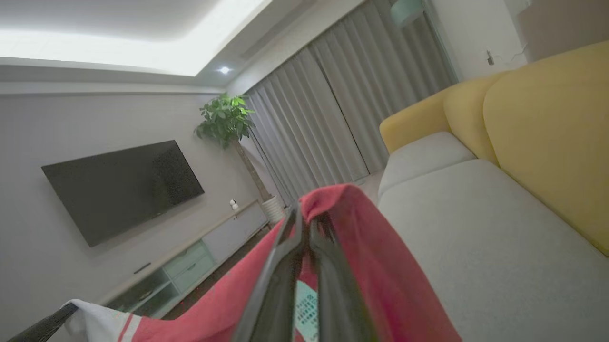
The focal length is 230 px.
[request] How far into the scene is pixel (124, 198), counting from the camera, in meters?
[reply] 2.106 meters
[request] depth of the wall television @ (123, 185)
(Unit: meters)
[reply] 2.134 meters
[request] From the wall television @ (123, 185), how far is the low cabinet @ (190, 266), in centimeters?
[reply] 97.3 centimeters
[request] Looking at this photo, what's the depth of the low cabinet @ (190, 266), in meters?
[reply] 2.118 meters
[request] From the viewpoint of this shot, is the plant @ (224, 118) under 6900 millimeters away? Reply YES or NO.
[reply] YES
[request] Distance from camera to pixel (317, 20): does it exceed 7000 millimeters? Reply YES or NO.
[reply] NO
